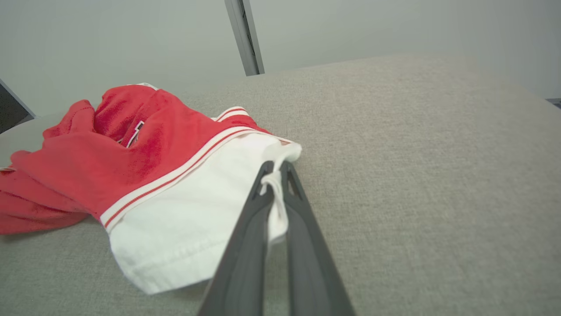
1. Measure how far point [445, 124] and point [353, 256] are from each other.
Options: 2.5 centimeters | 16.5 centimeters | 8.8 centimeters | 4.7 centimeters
16.5 centimeters
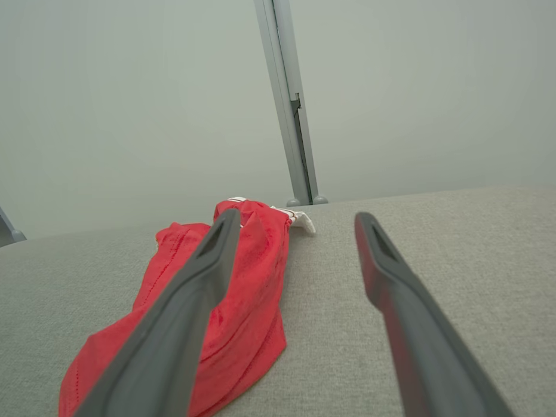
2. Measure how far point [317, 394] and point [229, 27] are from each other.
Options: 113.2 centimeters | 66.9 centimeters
66.9 centimeters
